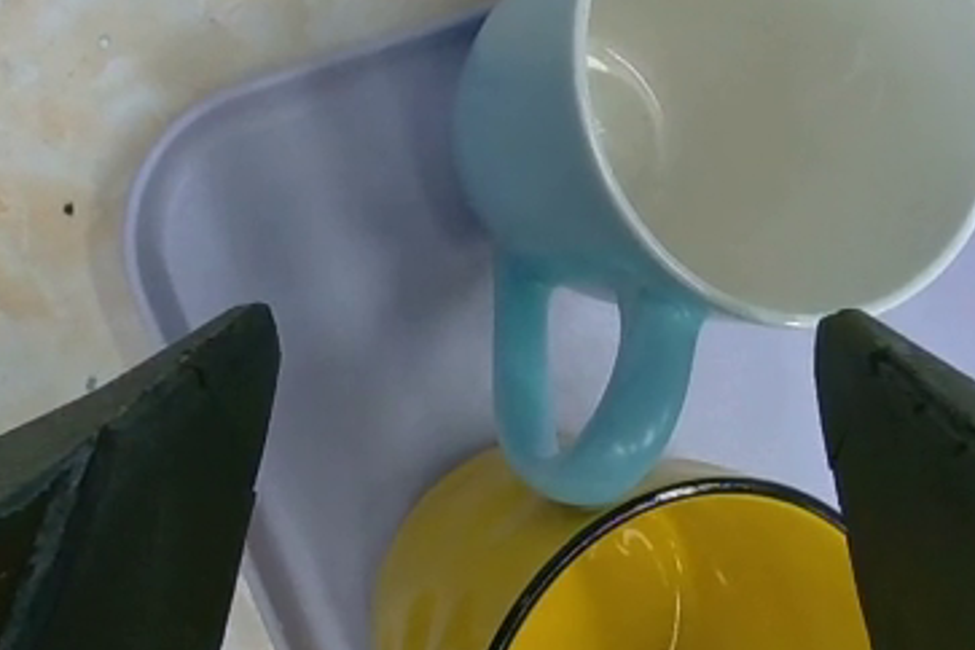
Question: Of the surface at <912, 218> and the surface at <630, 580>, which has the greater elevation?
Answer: It's the surface at <912, 218>.

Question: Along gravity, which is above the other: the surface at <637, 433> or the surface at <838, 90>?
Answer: The surface at <637, 433> is higher.

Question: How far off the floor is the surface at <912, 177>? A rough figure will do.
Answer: It's 4 inches up.

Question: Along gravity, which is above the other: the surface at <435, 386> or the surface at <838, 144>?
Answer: It's the surface at <838, 144>.

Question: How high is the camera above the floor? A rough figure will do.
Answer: It's 10 inches up.

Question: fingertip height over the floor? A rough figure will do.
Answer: I'd estimate 4 inches.

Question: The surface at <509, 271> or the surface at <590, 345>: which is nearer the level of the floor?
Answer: It's the surface at <590, 345>.

